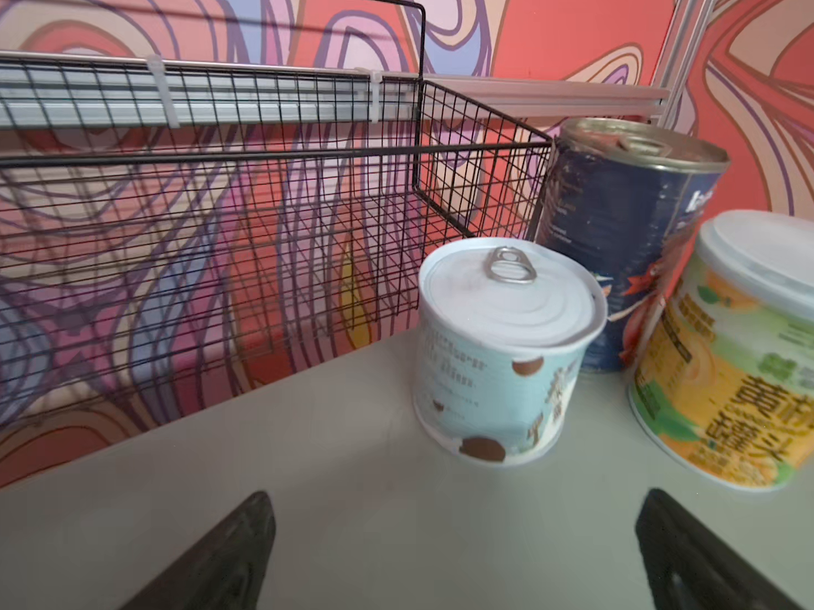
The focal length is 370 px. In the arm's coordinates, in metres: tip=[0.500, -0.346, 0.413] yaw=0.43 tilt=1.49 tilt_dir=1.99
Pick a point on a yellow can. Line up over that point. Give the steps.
Yellow can: at (800, 313)
Spot straight below the gripper: (437, 602)
Offset right in the image: about 0.108 m
Offset up in the image: about 0.045 m
Image right, in the arm's axes = (cos(yaw), sin(yaw)) = (cos(0.43), sin(0.43)) = (0.909, 0.417)
Image up, in the arm's axes = (-sin(yaw), cos(yaw)) = (-0.417, 0.909)
Move = offset right * image right + offset up * image up = 0.108 * (0.909, 0.417) + 0.045 * (-0.417, 0.909) = (0.079, 0.086) m
New position = tip + move = (0.500, -0.346) + (0.079, 0.086) = (0.579, -0.260) m
Length of the move = sqrt(0.079^2 + 0.086^2) = 0.117 m
Lined up already (within 0.02 m)? 0.117 >= 0.02, so no
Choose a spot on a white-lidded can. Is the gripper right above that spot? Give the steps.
White-lidded can: at (512, 306)
Spot straight below the gripper: (437, 602)
Offset right in the image: about 0.021 m
Offset up in the image: about 0.066 m
Image right, in the arm's axes = (cos(yaw), sin(yaw)) = (cos(0.43), sin(0.43)) = (0.909, 0.417)
Image up, in the arm's axes = (-sin(yaw), cos(yaw)) = (-0.417, 0.909)
Move = offset right * image right + offset up * image up = 0.021 * (0.909, 0.417) + 0.066 * (-0.417, 0.909) = (-0.008, 0.069) m
New position = tip + move = (0.500, -0.346) + (-0.008, 0.069) = (0.492, -0.277) m
Length of the move = sqrt((-0.008)^2 + 0.069^2) = 0.069 m
Lined up (within 0.02 m)? 0.069 >= 0.02, so no
